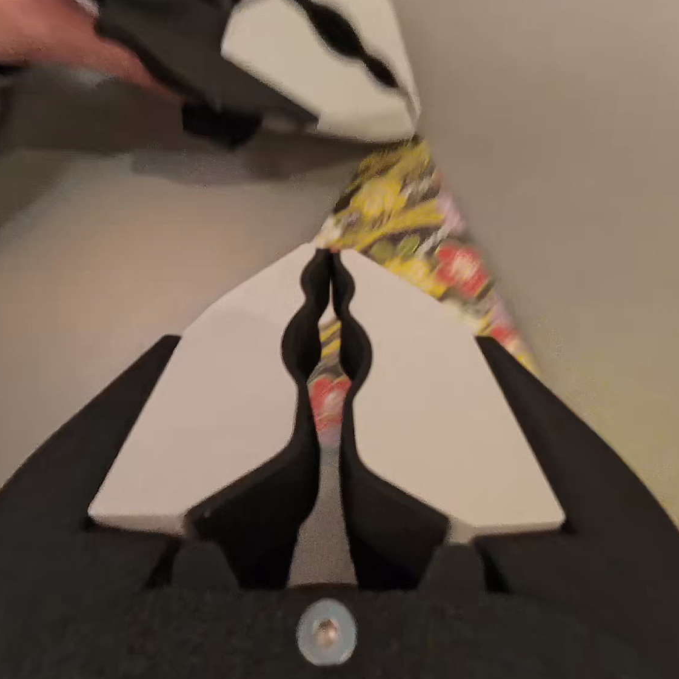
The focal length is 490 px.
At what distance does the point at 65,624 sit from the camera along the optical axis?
0.182ft

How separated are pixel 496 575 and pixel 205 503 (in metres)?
0.037

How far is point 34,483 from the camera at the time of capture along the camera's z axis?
6.8cm

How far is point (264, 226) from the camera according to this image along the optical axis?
208 millimetres

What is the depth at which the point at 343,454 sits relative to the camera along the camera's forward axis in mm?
76

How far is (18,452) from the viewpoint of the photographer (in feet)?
0.670

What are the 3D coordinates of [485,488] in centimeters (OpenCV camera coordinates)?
(2.0, 2.0, 7.0)

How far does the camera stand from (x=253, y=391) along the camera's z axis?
0.082 metres

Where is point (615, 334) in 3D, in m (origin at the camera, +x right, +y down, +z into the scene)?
(0.104, -0.003, 0.185)

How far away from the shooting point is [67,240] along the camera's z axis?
218 millimetres

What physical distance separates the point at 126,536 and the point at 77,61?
172mm

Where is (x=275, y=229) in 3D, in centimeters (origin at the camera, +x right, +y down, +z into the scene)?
(-2.8, -4.9, 20.8)

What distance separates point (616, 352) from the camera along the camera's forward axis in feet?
0.605

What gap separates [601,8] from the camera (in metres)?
0.205
